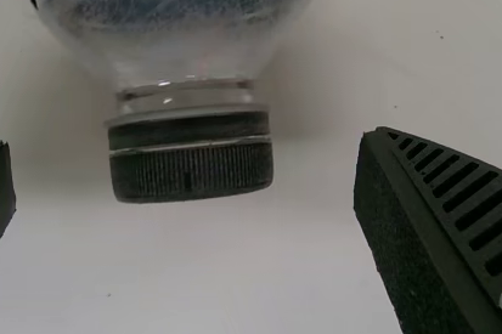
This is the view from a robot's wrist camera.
Q1. What distance is the dark cap from the camera at, in cm? Answer in a sentence.
A1. The dark cap sits 10.9 centimeters from the camera.

Q2. I'm curious how wide the dark cap is. Measure in cm. Answer in a sentence.
A2. The dark cap measures 1.9 centimeters across.

Q3. What's the physical length of the dark cap, in cm? Answer in a sentence.
A3. The span of the dark cap along its longest direction is 3.9 centimeters.

